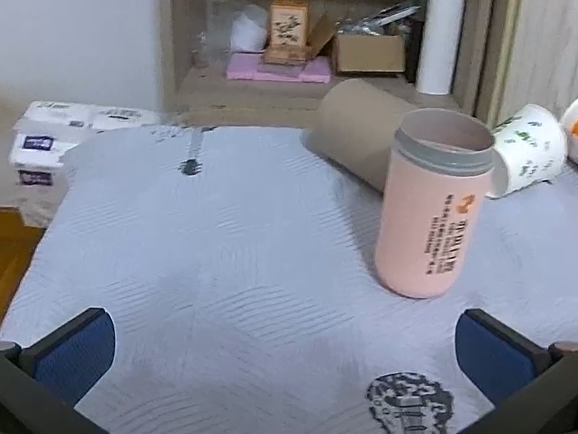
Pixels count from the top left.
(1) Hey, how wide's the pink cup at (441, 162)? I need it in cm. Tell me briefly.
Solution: Best guess: 5.7 centimetres.
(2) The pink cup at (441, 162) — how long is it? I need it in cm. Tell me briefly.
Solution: Looks like 11.9 centimetres.
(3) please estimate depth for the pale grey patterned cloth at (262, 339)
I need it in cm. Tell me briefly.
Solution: The camera is 30.6 centimetres from the pale grey patterned cloth at (262, 339).
